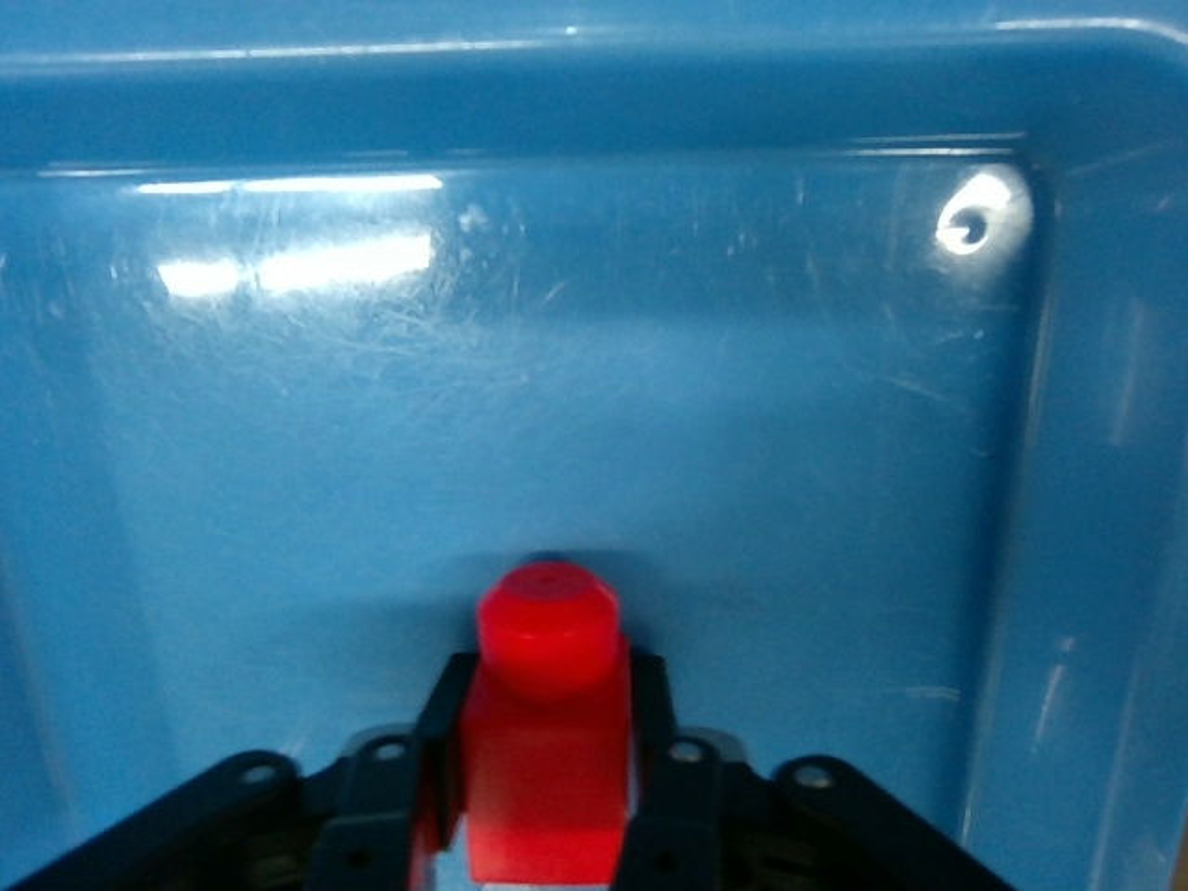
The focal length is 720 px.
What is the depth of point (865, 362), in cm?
13.9
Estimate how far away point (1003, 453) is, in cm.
14.3
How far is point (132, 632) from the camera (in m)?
0.16
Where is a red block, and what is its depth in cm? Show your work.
Pixel: (546, 715)
Endpoints: (463, 723), (628, 723)
Size in pixels = 628 − 463 = 165 px
True size ≈ 3.0 cm
Distance = focal length × true size ÷ size in pixels = 720 × 3.0 ÷ 165 = 13.1 cm
